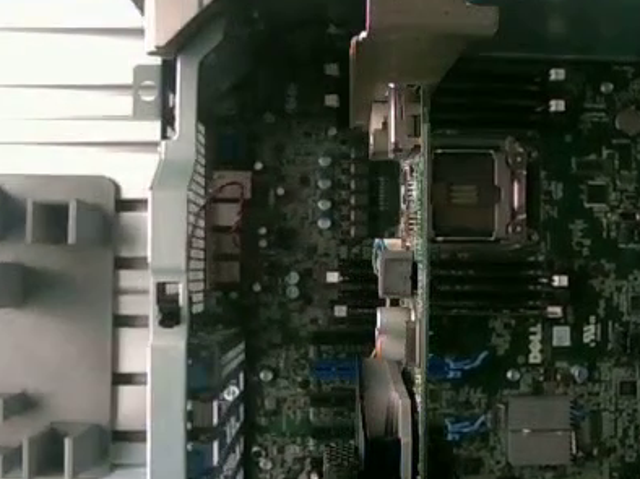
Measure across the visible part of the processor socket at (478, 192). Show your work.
True size ~ 6.3 cm
Endpoints: (478, 146), (478, 241)
Size in the image = 241 - 146 = 95 px
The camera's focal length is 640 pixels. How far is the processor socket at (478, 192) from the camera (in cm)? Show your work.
Depth = focal length * true size / size in the image = 640 * 6.3 / 95 = 42.4 cm
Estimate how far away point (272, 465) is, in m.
0.423
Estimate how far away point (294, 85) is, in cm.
42.1
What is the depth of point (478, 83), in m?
0.427
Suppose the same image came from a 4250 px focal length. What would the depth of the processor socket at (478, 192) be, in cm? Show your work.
Depth = focal length * true size / size in the image = 4250 * 6.3 / 95 = 281.8 cm
